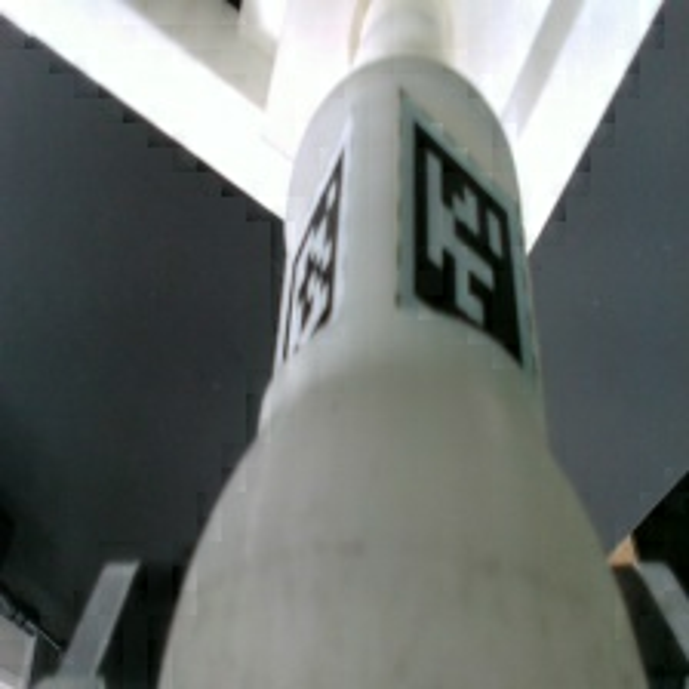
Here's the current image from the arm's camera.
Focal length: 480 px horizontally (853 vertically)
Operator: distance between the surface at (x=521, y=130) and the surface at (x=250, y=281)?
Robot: Approximately 0.126 metres
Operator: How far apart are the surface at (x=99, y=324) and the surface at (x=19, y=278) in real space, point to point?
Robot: Approximately 0.038 metres
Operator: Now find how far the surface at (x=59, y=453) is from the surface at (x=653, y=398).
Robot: Approximately 0.327 metres
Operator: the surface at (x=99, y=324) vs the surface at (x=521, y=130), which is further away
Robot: The surface at (x=99, y=324)
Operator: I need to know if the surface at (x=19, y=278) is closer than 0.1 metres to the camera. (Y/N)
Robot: N
